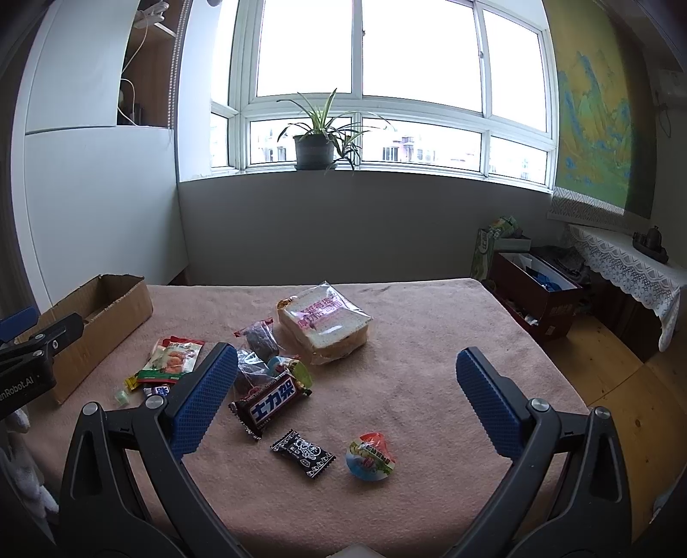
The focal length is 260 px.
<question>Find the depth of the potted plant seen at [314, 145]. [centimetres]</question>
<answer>77.9 centimetres.</answer>
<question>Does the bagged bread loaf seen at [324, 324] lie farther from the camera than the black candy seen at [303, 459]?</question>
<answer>Yes.</answer>
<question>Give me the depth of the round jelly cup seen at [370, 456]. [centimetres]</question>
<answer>16.9 centimetres.</answer>
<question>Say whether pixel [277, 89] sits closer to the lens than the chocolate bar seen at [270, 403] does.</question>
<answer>No.</answer>
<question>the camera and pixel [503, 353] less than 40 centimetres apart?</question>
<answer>Yes.</answer>
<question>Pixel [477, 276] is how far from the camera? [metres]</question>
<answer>0.934 metres.</answer>
